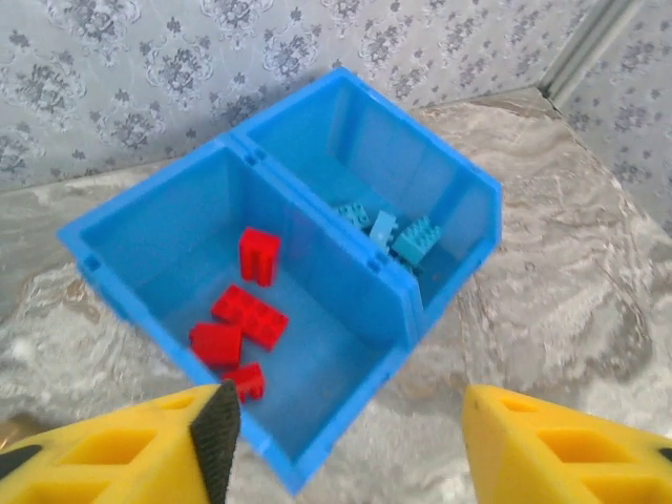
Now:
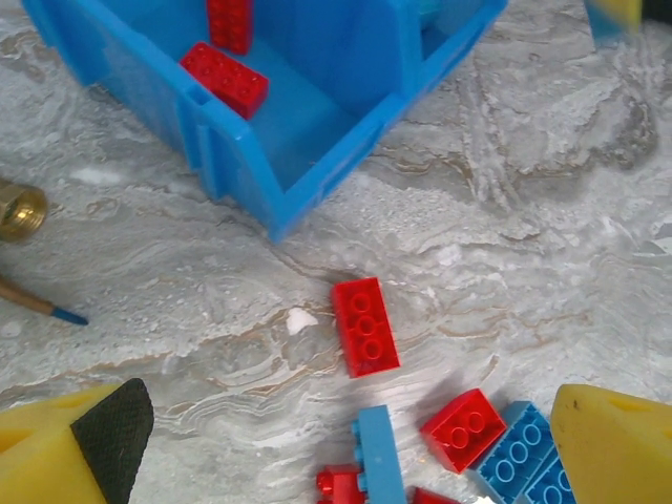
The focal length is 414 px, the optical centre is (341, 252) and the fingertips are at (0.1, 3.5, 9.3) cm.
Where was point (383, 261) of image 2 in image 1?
[389, 497]
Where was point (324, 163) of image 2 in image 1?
[336, 427]
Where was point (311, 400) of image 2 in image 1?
out of view
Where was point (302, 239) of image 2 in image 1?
[314, 478]
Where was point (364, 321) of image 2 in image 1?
out of view
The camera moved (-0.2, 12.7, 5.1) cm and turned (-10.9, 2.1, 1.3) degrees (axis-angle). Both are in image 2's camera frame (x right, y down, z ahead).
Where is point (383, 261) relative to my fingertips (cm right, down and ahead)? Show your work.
In image 1: (389, 497)
Lens distortion: small
With the camera's turn undone = (389, 497) rotated by (10.9, -2.1, -1.3) degrees = (374, 399)
Parallax in y = 399 - 261 = 138 px
Pixels from centre = 399 - 252 = 147 px
Depth = (focal length * move down - pixels from centre * move ahead) / parallax = (414 * 12.7 - 147 * 5.1) / 138 = (5257.8 - 749.7) / 138 = 4508.1 / 138 = 32.7 cm
Right of the camera = (x - centre x) * depth / focal length = (383 - 341) * 32.7 / 414 = 3.3 cm
Down from the camera = (y - centre y) * depth / focal length = (261 - 252) * 32.7 / 414 = 0.7 cm
From the fingertips = (right, down, depth) - fingertips = (3.3, 0.7, 32.7) - (0.1, 3.5, 9.3) = (3.2, -2.8, 23.4) cm
Would the fingertips close on that exact spot? no
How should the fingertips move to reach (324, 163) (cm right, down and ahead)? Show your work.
In image 1: (336, 427)
Lens distortion: small
With the camera's turn undone = (336, 427) rotated by (10.9, -2.1, -1.3) degrees = (324, 340)
Parallax in y = 340 - 163 = 177 px
Pixels from centre = 340 - 252 = 88 px
Depth = (focal length * move down - pixels from centre * move ahead) / parallax = (414 * 12.7 - 88 * 5.1) / 177 = (5257.8 - 448.8) / 177 = 4809 / 177 = 27.2 cm
Right of the camera = (x - centre x) * depth / focal length = (324 - 341) * 27.2 / 414 = -1.1 cm
Down from the camera = (y - centre y) * depth / focal length = (163 - 252) * 27.2 / 414 = -5.8 cm
From the fingertips = (right, down, depth) - fingertips = (-1.1, -5.8, 27.2) - (0.1, 3.5, 9.3) = (-1.2, -9.3, 17.9) cm
Would the fingertips close on that exact spot? no
